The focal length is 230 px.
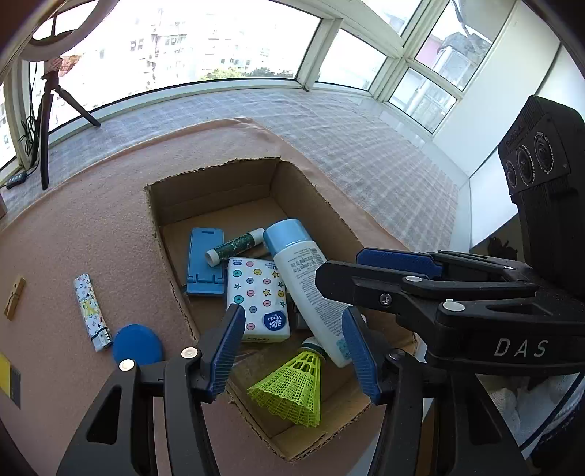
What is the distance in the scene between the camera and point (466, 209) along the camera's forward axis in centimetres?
62.7

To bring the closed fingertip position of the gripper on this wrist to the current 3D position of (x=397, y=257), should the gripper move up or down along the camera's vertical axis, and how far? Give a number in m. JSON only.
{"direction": "up", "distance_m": 0.029}

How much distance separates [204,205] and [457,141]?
1.404 metres

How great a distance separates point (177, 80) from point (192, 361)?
63.2cm

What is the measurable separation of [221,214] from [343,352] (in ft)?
0.660

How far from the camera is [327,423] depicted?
0.440ft

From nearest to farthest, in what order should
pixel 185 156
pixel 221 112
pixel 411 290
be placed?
pixel 411 290 < pixel 185 156 < pixel 221 112

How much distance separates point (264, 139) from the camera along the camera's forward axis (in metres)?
0.384

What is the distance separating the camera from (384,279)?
0.294 feet

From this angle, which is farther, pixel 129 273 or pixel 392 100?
pixel 392 100

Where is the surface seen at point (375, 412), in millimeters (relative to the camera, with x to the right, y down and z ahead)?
(90, 179, 188)

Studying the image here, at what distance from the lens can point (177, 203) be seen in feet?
0.706

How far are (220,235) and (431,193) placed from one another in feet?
1.904

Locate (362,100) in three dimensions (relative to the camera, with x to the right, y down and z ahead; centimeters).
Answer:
(34.7, -74.9, 91.8)

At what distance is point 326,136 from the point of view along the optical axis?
0.487 meters

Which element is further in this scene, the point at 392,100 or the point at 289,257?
the point at 392,100

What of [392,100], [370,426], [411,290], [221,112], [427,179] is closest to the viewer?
[411,290]

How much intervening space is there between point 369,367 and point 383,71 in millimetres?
1500

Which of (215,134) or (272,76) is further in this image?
(272,76)

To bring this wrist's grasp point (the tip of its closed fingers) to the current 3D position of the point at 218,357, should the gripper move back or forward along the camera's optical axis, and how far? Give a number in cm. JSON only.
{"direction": "back", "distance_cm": 5.5}

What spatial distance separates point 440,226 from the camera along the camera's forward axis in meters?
0.454

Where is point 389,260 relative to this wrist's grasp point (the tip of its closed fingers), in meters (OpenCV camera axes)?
(0.063, -0.028, 0.009)

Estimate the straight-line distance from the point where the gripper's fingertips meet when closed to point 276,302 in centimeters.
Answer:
6.3

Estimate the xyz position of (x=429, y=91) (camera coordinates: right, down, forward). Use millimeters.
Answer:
(812, -948, 915)

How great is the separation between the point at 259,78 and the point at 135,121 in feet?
1.453

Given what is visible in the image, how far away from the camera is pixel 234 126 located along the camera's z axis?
15.16 inches

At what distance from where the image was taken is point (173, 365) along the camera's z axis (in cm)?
6.6
